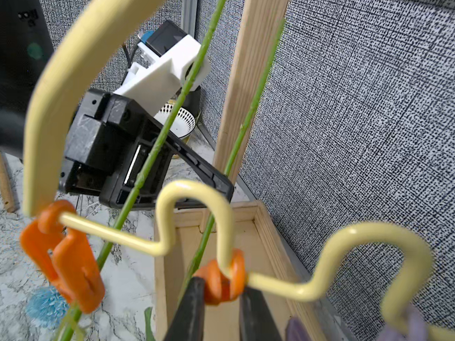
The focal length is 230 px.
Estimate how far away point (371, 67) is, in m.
0.335
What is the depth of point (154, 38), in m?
0.185
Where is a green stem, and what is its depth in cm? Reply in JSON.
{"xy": [141, 177], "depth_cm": 15.6}
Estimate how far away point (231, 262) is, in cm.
8.6
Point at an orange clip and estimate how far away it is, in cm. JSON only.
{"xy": [76, 279], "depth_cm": 10.6}
